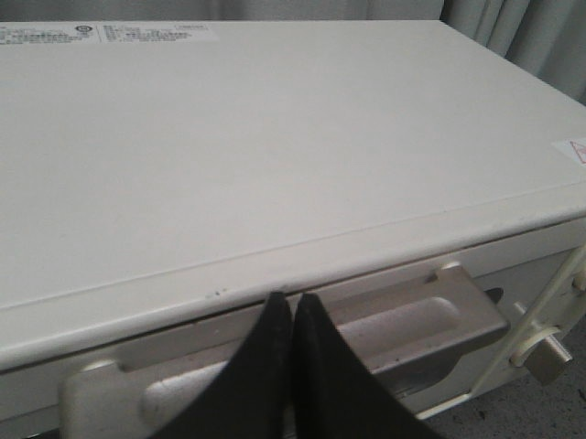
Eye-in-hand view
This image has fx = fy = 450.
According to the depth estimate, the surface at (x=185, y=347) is 112 millimeters from the camera.
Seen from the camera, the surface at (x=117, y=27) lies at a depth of 278 millimeters.
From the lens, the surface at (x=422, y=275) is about 147 millimeters away.
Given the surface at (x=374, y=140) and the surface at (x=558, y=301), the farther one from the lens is the surface at (x=558, y=301).
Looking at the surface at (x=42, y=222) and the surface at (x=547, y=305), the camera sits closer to the surface at (x=42, y=222).
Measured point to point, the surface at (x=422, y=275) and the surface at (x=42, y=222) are 116 millimeters apart.
